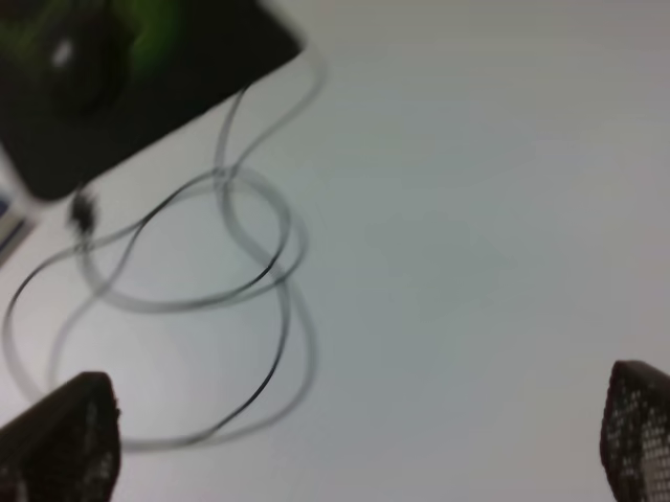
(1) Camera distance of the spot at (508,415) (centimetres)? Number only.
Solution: 38.8
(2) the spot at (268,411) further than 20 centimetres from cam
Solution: yep
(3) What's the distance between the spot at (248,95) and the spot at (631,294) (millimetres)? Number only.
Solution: 327
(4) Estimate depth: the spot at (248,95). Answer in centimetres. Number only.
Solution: 52.8
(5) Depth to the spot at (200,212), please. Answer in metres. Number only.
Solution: 0.474
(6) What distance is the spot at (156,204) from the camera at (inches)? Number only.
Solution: 18.9
